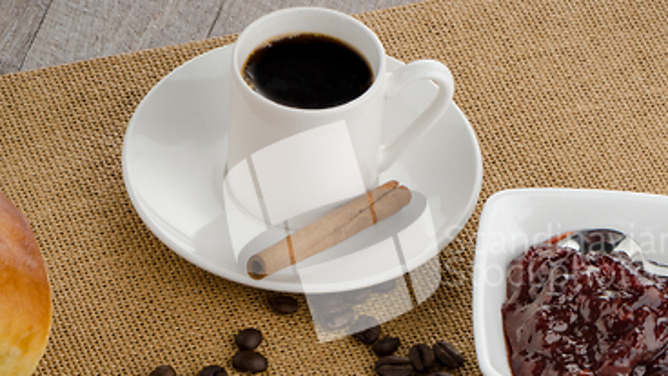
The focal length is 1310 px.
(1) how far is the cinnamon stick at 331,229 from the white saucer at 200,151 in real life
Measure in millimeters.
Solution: 66mm
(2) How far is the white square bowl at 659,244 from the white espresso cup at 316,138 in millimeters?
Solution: 138mm
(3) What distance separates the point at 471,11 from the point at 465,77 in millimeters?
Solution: 39mm
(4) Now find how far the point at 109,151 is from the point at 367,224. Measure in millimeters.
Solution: 118mm
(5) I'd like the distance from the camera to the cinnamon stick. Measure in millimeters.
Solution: 511mm
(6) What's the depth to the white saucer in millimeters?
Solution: 531mm
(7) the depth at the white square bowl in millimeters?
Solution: 506mm
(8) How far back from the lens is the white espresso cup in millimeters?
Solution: 484mm
